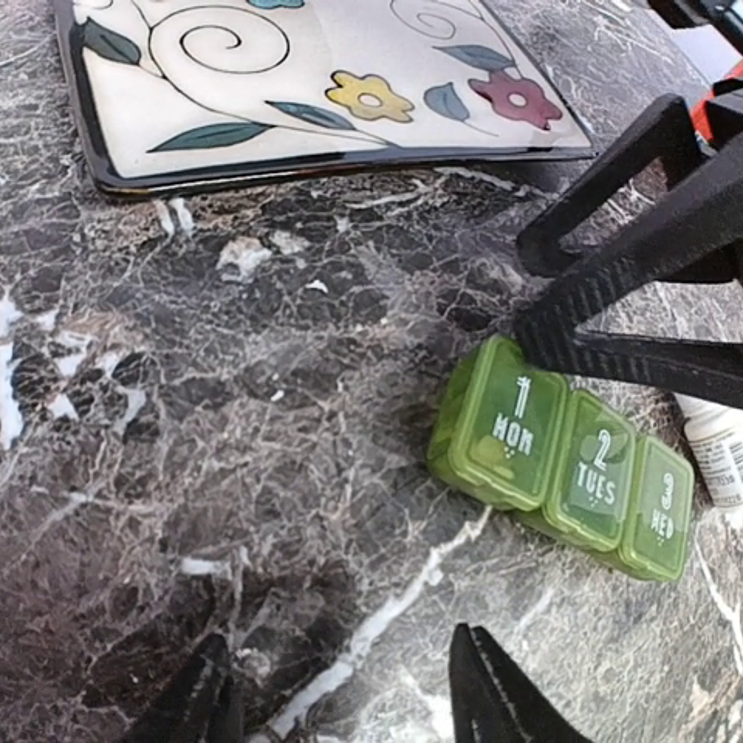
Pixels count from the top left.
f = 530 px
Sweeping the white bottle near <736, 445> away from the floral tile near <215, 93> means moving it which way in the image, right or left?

right

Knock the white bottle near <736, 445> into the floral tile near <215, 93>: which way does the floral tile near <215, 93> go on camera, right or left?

left

